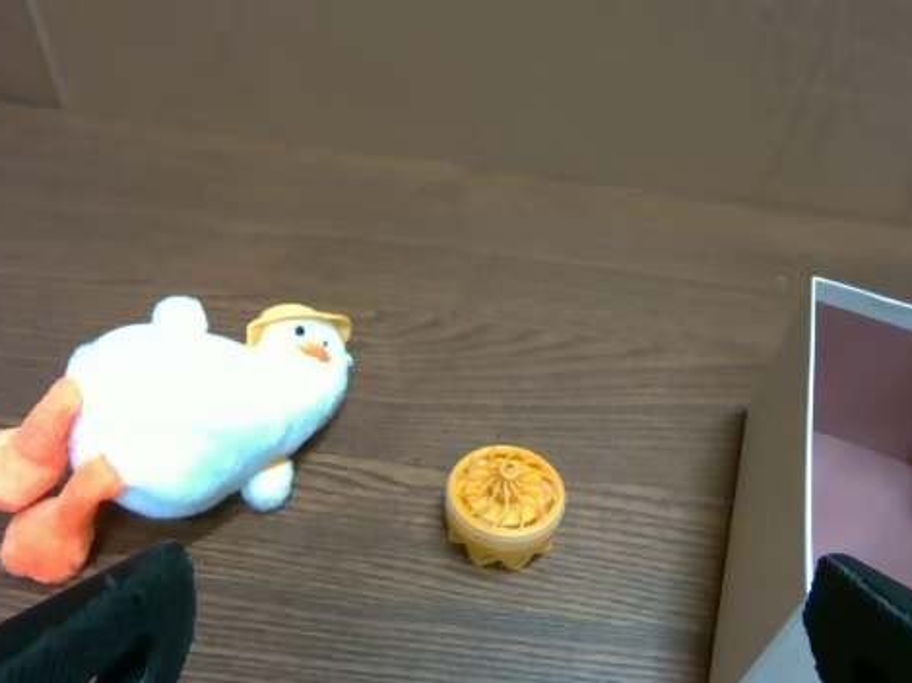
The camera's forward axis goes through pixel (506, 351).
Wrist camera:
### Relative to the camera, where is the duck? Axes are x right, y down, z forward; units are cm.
-12.3, 2.4, 23.5

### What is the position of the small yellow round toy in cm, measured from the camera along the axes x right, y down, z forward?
0.0, 5.8, 27.6

